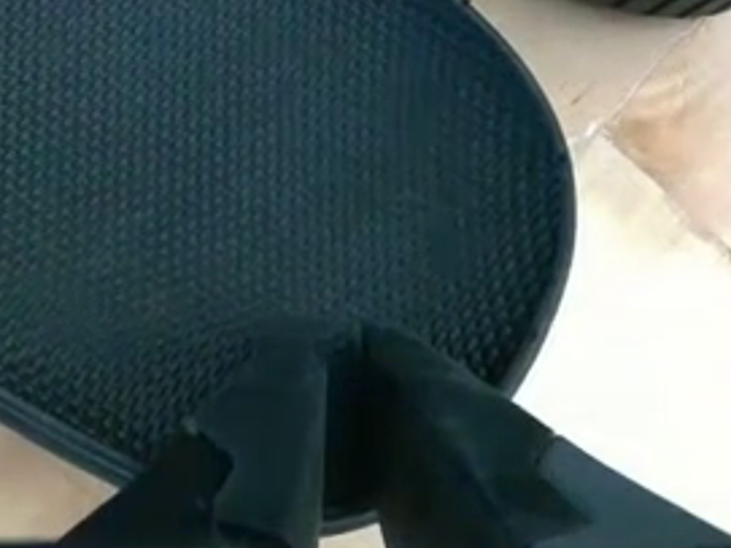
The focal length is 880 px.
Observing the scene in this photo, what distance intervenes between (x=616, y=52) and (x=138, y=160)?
0.277ft

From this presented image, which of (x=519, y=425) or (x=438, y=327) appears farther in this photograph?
(x=438, y=327)

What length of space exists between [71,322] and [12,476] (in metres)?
0.029

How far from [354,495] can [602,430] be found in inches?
2.19

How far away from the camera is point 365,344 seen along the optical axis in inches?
4.04

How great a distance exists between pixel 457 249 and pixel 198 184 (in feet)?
0.122

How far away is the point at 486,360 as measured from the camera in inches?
4.86

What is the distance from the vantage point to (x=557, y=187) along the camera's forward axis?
0.130 metres

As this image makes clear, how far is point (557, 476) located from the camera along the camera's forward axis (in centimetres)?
7.0

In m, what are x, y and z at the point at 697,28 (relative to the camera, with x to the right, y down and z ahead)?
(0.057, -0.043, 0.155)

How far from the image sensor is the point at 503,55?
0.131 meters

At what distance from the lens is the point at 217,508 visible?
0.202ft

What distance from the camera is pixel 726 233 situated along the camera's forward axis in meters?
0.152

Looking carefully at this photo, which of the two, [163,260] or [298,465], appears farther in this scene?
[163,260]

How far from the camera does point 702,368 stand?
0.149m

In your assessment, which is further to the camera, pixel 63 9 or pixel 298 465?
pixel 63 9

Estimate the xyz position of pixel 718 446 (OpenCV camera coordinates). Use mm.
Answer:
(56, 27, 148)

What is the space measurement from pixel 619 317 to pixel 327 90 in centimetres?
6.1

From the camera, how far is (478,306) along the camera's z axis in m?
0.124

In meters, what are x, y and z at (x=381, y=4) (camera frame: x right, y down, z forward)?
(0.002, -0.039, 0.126)
